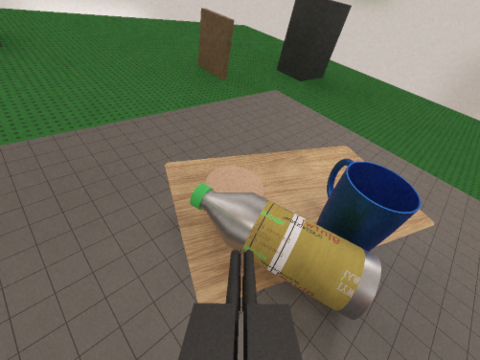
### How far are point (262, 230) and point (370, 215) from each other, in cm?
10.9

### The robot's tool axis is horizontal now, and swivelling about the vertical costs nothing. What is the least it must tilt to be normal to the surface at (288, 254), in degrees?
39

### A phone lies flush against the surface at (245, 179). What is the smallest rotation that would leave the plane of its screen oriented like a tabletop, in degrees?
0

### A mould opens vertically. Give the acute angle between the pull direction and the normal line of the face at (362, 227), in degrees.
88

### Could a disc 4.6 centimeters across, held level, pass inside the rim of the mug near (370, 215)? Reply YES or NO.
YES

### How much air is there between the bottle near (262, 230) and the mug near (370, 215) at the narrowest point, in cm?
0.8

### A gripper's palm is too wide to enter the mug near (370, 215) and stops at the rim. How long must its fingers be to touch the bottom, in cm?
9.7

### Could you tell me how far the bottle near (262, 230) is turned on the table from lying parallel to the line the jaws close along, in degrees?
28

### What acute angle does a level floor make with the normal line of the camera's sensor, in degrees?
42

